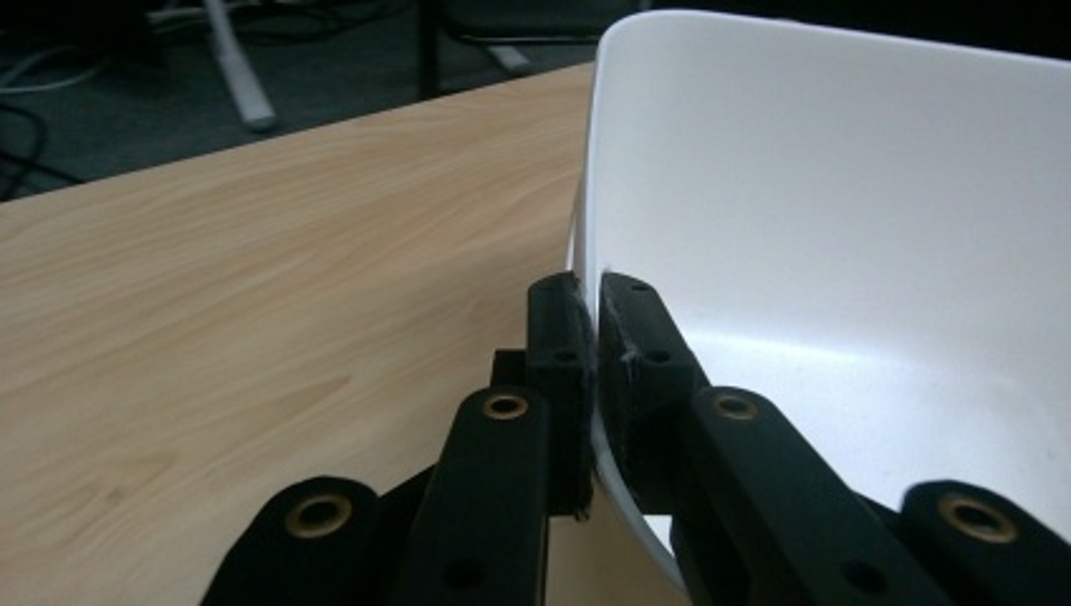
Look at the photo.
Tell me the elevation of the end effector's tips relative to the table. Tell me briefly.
The tips are 0.126m up.
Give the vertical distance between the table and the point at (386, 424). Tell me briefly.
Its height is 0.000m.
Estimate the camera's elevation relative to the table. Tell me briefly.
It's 0.216m up.
